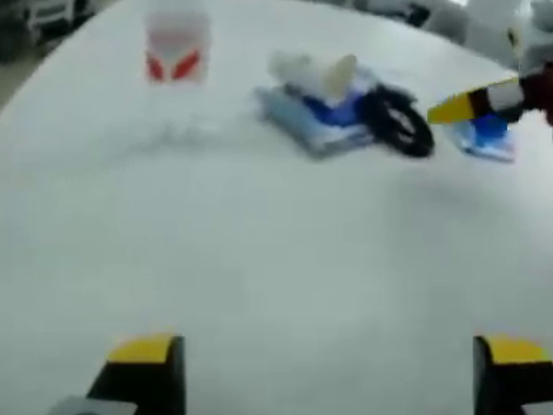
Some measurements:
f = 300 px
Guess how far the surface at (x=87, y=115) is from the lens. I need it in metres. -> Close to 0.284 m.
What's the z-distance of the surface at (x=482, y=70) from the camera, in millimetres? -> Somewhere near 812 mm.
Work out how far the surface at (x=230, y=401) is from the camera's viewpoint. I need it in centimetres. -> Roughly 14.2 cm from the viewpoint.
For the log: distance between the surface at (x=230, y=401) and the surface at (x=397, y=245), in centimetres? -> Approximately 17.4 cm.
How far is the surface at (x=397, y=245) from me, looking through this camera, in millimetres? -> Somewhere near 233 mm.
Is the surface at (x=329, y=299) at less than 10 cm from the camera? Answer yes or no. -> No
